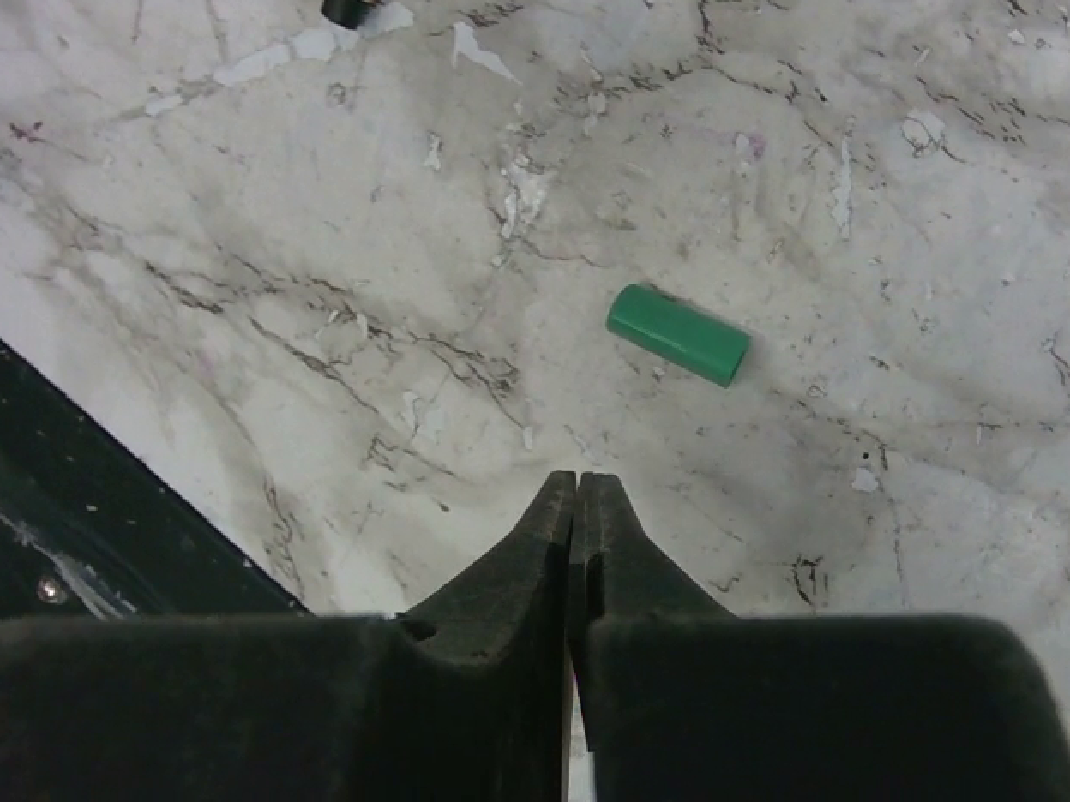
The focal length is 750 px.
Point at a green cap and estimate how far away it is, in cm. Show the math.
Position in the image: (700, 343)
Opposite edges: (614, 301), (740, 363)
Size in pixels = sqrt((740 - 614)**2 + (363 - 301)**2) = 140 px
Actual size ~ 3.1 cm
Depth = focal length * actual size / size in pixels = 750 * 3.1 / 140 = 16.6 cm
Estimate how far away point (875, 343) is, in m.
0.156
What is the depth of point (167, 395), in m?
0.233
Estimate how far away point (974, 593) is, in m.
0.164
